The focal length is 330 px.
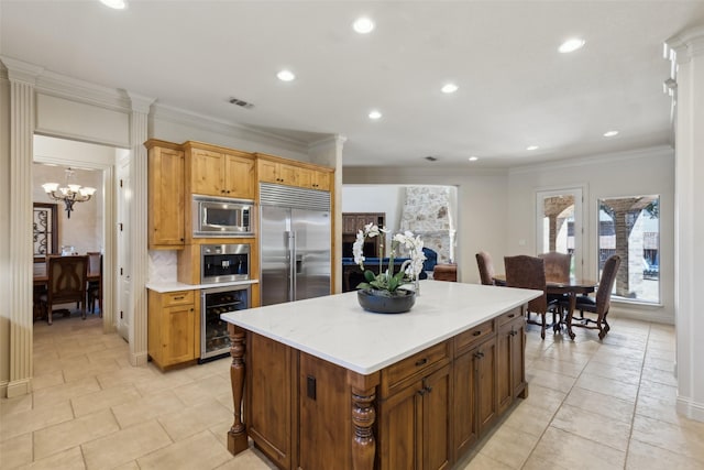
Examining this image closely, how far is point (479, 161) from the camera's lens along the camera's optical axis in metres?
6.29

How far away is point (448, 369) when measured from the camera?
174 centimetres

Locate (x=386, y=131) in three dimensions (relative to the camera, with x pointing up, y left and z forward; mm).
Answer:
(1416, -475, 4504)

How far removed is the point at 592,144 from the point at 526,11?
158 inches

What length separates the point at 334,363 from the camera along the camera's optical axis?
140cm

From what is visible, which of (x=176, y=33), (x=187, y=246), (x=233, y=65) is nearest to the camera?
(x=176, y=33)

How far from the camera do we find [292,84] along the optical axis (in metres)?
3.07

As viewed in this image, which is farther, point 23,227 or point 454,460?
point 23,227

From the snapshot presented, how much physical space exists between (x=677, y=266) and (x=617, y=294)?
3838 millimetres

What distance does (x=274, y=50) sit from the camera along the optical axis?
8.21ft

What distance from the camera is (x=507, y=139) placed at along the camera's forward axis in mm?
4820

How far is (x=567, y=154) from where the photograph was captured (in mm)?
5719

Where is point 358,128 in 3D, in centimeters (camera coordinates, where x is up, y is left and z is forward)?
(142, -8, 436)

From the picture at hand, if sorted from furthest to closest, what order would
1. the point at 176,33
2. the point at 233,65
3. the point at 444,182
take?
the point at 444,182
the point at 233,65
the point at 176,33

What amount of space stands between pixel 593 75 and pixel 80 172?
8671 millimetres

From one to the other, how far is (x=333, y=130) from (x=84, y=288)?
4833 millimetres

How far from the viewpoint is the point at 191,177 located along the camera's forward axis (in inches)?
135

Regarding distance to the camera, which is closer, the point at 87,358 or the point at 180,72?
the point at 180,72

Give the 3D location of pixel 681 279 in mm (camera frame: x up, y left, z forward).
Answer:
(-327, -2452, 2447)

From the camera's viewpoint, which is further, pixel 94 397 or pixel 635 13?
pixel 94 397

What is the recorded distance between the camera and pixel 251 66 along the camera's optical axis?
2756 mm

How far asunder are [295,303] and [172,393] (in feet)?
4.97

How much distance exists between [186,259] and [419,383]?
2935 millimetres
